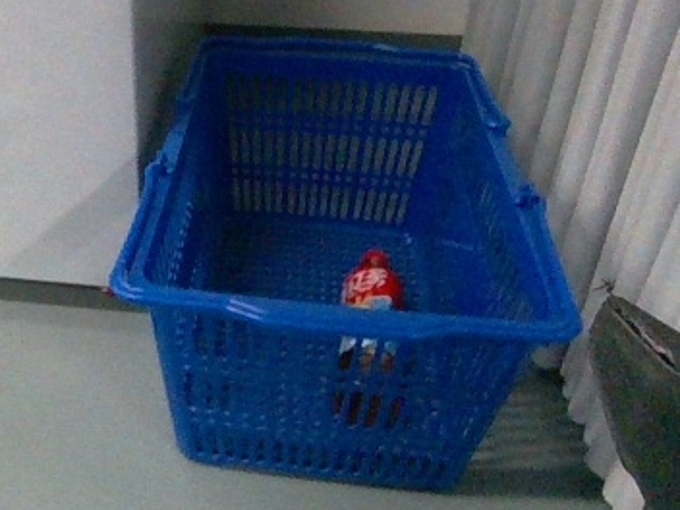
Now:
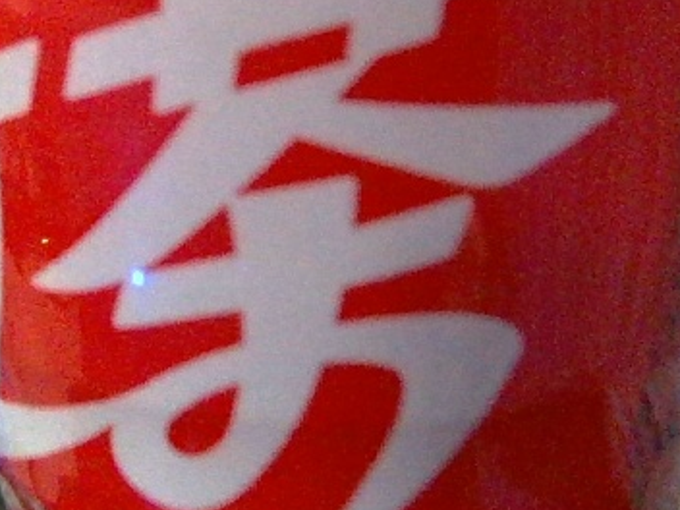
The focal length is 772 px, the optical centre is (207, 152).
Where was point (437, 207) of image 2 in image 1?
out of view
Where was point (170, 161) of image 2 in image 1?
out of view
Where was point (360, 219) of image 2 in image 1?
out of view
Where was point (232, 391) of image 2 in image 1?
out of view
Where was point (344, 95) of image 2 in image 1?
out of view
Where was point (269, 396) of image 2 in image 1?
out of view
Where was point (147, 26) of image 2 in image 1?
out of view
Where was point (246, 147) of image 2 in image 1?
out of view
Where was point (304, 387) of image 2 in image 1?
out of view
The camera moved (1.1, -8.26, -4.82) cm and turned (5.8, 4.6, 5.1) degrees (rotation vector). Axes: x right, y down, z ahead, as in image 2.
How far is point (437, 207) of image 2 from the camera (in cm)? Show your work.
Same point in image 1: out of view, so can't triangulate
Estimated depth ≈ 6.4 cm
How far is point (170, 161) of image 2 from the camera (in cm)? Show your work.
Same point in image 1: out of view, so can't triangulate
Estimated depth ≈ 6.4 cm
